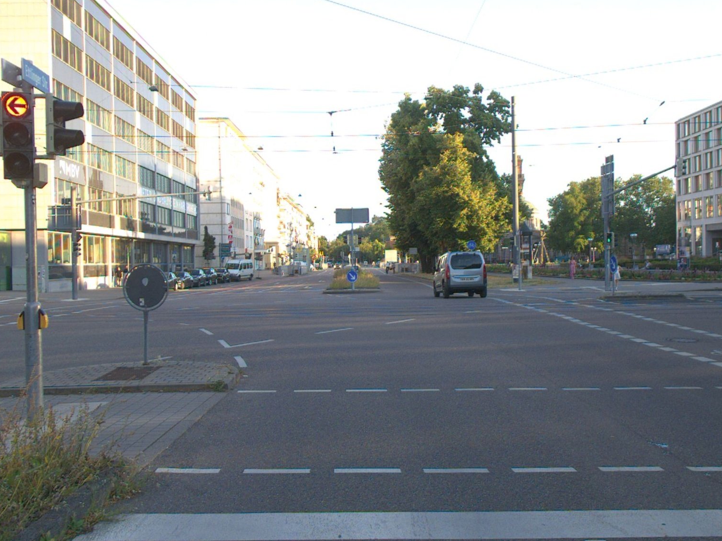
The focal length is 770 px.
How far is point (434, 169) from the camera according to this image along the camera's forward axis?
5961 centimetres

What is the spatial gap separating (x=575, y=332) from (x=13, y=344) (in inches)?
480

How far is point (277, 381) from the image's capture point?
34.4 feet

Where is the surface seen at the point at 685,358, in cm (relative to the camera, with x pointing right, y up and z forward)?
(543, -140, 1280)

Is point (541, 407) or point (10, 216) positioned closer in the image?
point (541, 407)

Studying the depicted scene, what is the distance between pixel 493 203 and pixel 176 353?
158ft

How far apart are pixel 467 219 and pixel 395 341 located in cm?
4586

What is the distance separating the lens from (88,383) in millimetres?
9951

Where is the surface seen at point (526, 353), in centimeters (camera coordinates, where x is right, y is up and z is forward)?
(294, -141, 1367)

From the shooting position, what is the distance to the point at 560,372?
11447mm

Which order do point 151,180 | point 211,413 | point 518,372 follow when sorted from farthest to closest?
point 151,180
point 518,372
point 211,413

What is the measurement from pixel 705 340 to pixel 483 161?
5450 cm

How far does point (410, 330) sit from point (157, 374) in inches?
323

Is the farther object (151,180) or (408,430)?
(151,180)

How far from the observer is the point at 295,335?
1680 cm

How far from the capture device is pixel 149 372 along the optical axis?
10.9 m

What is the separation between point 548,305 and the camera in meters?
24.8

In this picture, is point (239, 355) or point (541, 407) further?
point (239, 355)

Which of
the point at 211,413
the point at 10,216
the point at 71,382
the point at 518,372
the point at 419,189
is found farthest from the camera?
the point at 419,189

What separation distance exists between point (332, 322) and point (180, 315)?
22.1 feet

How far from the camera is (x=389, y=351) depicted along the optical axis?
46.0 feet

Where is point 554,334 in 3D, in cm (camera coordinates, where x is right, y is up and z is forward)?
(418, -132, 1661)

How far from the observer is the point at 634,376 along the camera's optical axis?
1082 centimetres
